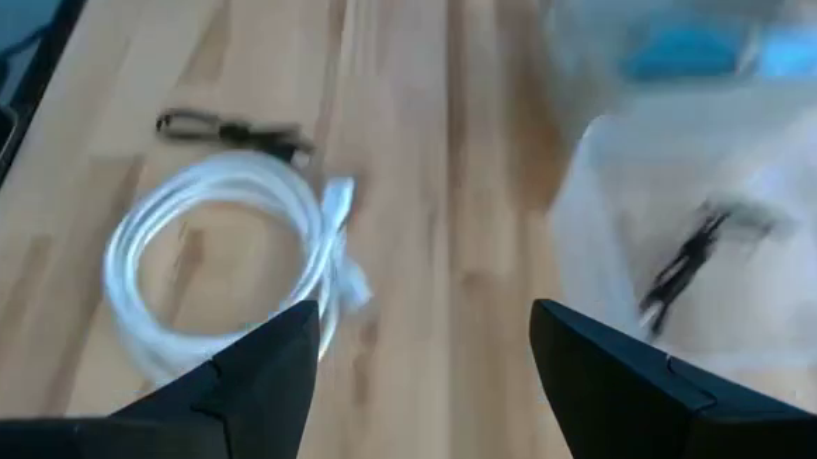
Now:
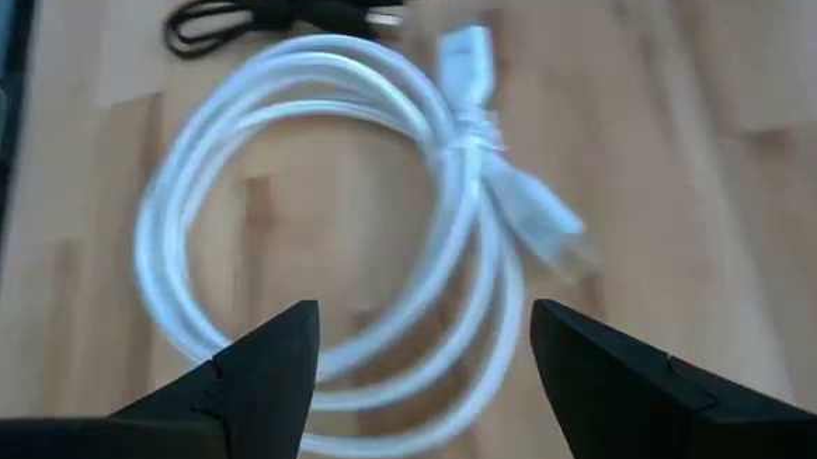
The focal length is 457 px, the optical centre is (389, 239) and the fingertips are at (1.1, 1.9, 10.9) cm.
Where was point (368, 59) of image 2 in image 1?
[286, 179]
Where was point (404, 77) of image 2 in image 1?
[303, 196]
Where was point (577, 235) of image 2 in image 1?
[367, 299]
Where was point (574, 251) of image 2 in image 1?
[367, 309]
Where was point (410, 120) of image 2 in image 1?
[299, 220]
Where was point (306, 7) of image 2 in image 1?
[257, 137]
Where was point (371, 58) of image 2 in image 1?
[288, 179]
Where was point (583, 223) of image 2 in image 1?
[374, 295]
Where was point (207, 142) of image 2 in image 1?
[172, 201]
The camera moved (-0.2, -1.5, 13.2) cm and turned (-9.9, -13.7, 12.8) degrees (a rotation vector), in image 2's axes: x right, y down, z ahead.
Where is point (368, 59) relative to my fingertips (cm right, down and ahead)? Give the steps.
In image 1: (286, 179)
Lens distortion: small
With the camera's turn undone = (286, 179) rotated by (9.9, 13.7, -12.8) degrees = (375, 112)
Shift in y = 112 - 59 = 53 px
Pixels from centre = 112 - 239 = -127 px
Depth = (focal length * move down - pixels from centre * move ahead) / shift = (457 * (-1.5) - (-127) * 13.2) / 53 = (-685.5 - (-1676.4)) / 53 = 990.9 / 53 = 18.7 cm
Right of the camera = (x - centre x) * depth / focal length = (368 - 389) * 18.7 / 457 = -0.9 cm
Down from the camera = (y - centre y) * depth / focal length = (59 - 239) * 18.7 / 457 = -7.4 cm
Offset = (right, down, depth) - fingertips = (-0.9, -7.4, 18.7) - (1.1, 1.9, 10.9) = (-2.0, -9.3, 7.8) cm
If I closed now, would that point be between the fingertips? no
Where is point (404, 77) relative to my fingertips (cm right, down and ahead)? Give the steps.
In image 1: (303, 196)
Lens distortion: small
With the camera's turn undone = (303, 196) rotated by (9.9, 13.7, -12.8) degrees = (395, 124)
Shift in y = 124 - 77 = 47 px
Pixels from centre = 124 - 239 = -115 px
Depth = (focal length * move down - pixels from centre * move ahead) / shift = (457 * (-1.5) - (-115) * 13.2) / 47 = (-685.5 - (-1518)) / 47 = 832.5 / 47 = 17.7 cm
Right of the camera = (x - centre x) * depth / focal length = (404 - 389) * 17.7 / 457 = 0.6 cm
Down from the camera = (y - centre y) * depth / focal length = (77 - 239) * 17.7 / 457 = -6.3 cm
Offset = (right, down, depth) - fingertips = (0.6, -6.3, 17.7) - (1.1, 1.9, 10.9) = (-0.5, -8.2, 6.8) cm
If I closed now, would that point be between the fingertips? no
